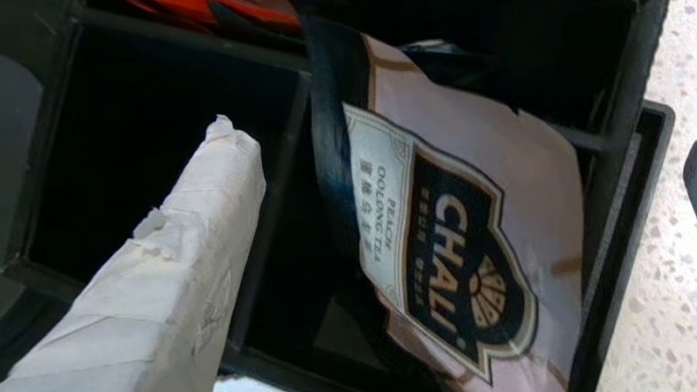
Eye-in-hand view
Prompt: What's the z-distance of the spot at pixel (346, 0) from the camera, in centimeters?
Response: Looks like 16.0 cm.

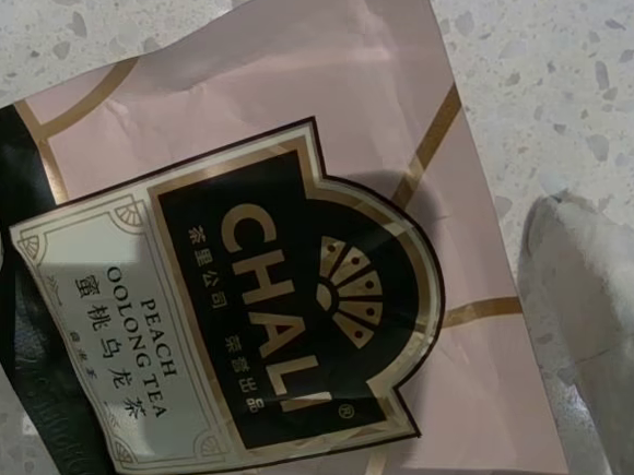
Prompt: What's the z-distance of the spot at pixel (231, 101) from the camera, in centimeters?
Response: Looks like 10.5 cm.

